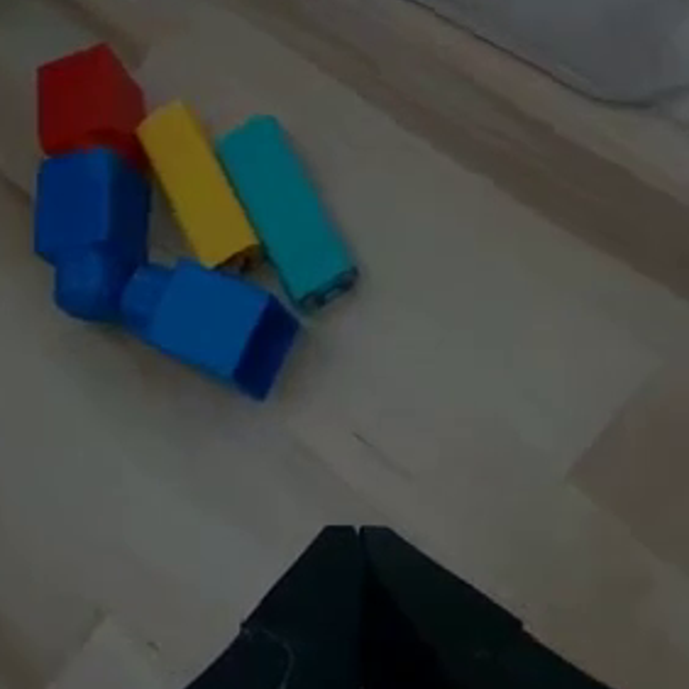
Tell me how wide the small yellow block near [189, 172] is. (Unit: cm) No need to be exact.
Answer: 2 centimetres
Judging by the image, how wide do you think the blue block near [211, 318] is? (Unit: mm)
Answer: 32 millimetres
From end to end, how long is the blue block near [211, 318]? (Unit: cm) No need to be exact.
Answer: 6 centimetres
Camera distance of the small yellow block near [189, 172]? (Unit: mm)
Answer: 296 millimetres
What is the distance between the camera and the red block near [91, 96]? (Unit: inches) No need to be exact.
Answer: 12 inches
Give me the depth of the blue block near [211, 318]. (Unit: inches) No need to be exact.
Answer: 10 inches
